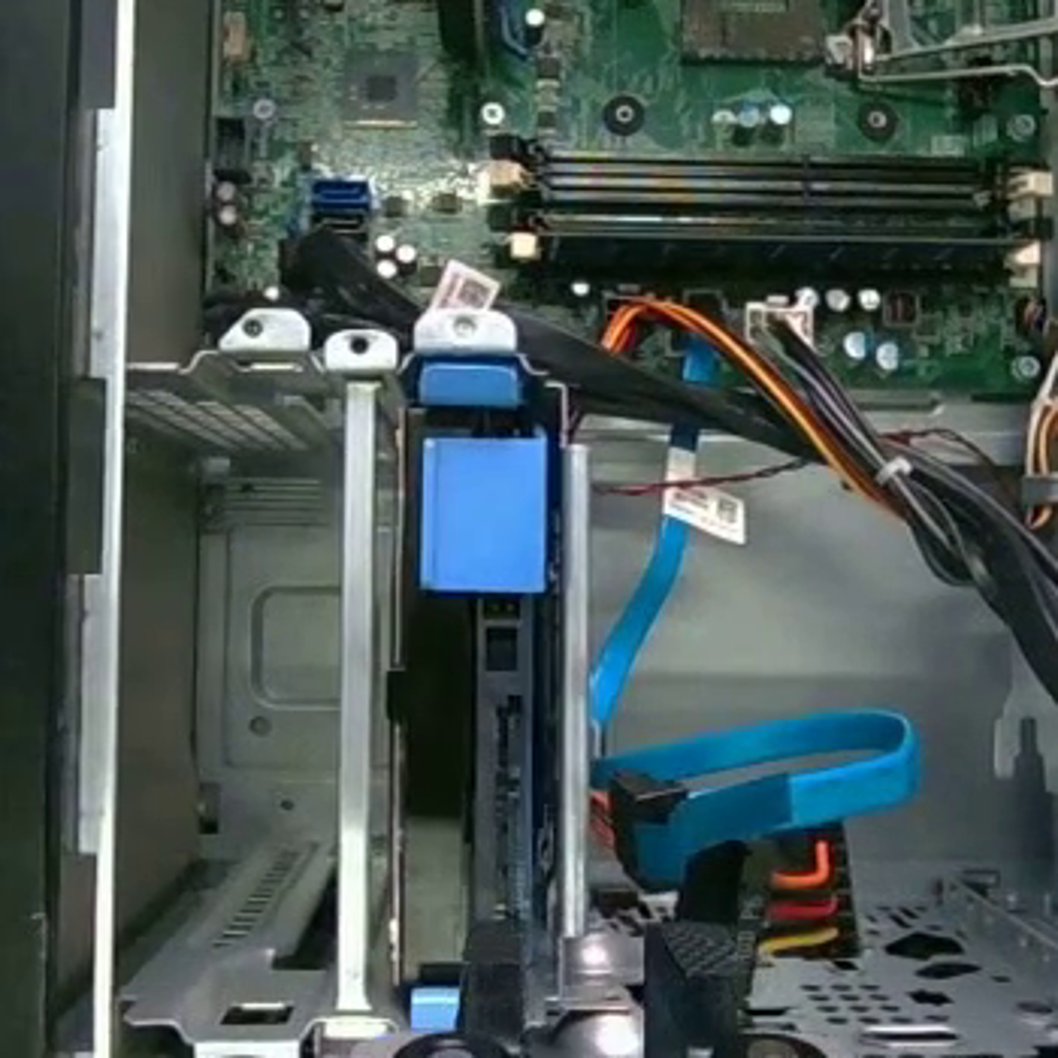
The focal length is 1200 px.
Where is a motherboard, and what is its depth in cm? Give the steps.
Position in the image: (542, 34)
Opposite edges: (219, 86), (1038, 86)
Apparent size = 1038 - 219 = 819 px
Physical size ≈ 24.1 cm
Distance = focal length * physical size / apparent size = 1200 * 24.1 / 819 = 35.3 cm
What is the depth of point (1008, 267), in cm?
33.6
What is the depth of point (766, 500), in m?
0.366
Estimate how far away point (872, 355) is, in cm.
34.9
